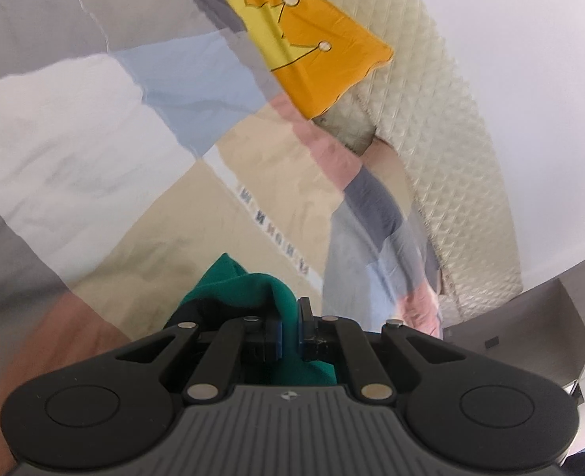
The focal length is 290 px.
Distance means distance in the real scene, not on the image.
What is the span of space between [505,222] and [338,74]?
87.1cm

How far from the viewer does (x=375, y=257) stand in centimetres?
64.5

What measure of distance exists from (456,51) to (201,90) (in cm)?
88.2

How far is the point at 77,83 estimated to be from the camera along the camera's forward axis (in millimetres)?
175

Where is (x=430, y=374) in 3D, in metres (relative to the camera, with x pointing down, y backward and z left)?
(0.034, -0.062, -0.034)

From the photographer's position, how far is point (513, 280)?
1.095m

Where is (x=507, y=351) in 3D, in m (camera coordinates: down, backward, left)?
(0.661, -1.296, -1.255)

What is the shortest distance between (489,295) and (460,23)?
3.760 feet

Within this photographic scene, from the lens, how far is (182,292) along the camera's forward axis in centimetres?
21.3

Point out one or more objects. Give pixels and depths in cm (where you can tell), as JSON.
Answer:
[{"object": "patchwork bedspread", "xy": [94, 152], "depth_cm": 17.9}, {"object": "green garment", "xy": [247, 287]}]

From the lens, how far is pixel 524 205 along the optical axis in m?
0.970

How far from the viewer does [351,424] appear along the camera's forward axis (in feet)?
0.162

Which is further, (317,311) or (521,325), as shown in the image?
(521,325)

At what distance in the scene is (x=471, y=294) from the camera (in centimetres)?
114.2

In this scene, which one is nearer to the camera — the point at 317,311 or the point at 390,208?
the point at 317,311

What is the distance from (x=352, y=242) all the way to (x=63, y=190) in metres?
0.513

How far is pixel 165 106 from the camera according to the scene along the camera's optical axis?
0.882ft

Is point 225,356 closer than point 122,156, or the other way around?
point 225,356
